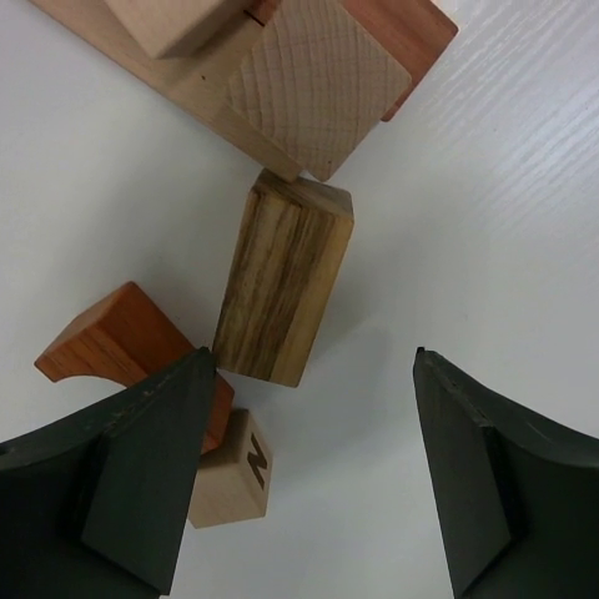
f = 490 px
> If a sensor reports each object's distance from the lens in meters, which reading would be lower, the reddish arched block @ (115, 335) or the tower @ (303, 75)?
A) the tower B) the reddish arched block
A
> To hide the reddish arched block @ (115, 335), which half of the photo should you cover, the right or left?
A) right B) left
B
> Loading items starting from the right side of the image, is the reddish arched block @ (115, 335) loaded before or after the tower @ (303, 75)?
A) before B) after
B
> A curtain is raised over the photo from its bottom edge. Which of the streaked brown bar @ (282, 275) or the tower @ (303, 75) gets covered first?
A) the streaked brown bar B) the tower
A
